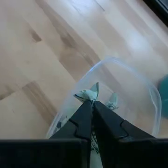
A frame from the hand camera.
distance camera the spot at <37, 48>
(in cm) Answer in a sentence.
The spot at <37, 48> sits about 20.2 centimetres away.
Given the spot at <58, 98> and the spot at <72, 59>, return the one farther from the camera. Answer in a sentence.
I think the spot at <72, 59>.
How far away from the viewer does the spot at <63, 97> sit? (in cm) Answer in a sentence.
The depth is 18.9 centimetres.
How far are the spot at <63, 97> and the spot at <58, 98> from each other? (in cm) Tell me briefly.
Roughly 0.7 centimetres in a straight line.
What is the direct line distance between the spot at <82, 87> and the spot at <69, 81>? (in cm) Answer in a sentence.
It comes to 1.9 centimetres.
